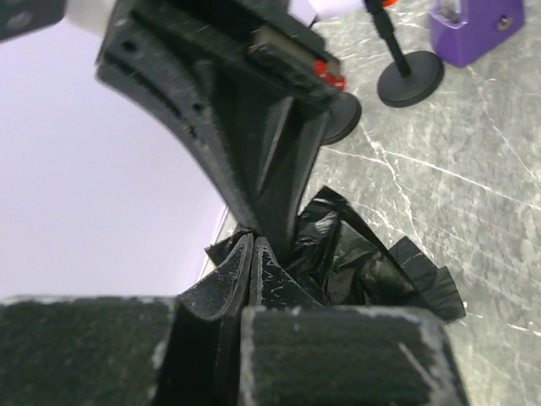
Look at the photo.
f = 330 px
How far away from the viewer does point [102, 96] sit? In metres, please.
About 0.535 metres.
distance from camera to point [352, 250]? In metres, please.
About 0.173 metres.
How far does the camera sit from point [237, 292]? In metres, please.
0.085 metres, roughly.
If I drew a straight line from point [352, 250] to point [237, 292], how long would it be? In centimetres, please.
They're about 10.1 centimetres apart.
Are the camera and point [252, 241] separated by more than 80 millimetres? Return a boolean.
true
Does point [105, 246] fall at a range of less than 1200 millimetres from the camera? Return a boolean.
true
